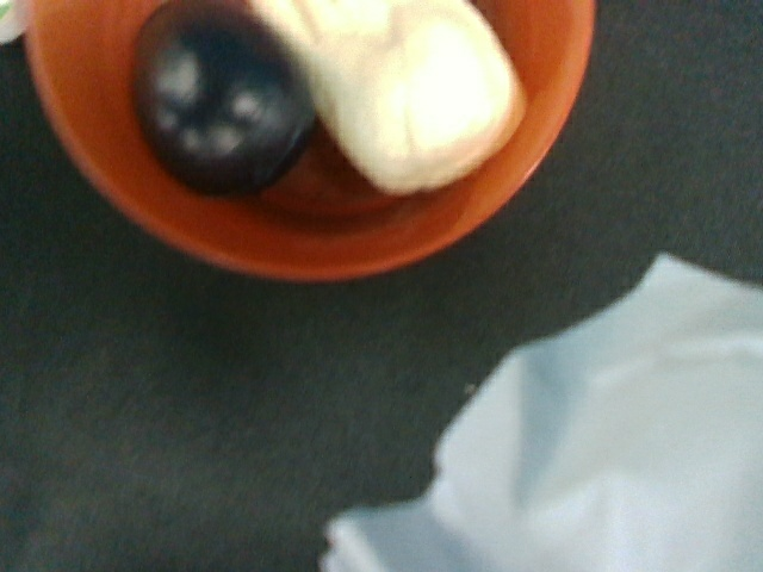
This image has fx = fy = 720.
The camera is two hundred one millimetres above the tabletop.
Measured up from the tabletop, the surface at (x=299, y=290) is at zero millimetres.
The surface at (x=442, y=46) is thirty-one millimetres above the tabletop.
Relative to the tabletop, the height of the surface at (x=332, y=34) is twenty-one millimetres.
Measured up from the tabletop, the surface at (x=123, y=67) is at twenty-one millimetres.
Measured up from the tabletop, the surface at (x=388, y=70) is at thirty millimetres.
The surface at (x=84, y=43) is twenty-nine millimetres above the tabletop.
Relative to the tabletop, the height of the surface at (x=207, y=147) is thirty-seven millimetres.
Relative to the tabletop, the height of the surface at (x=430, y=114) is thirty-four millimetres.
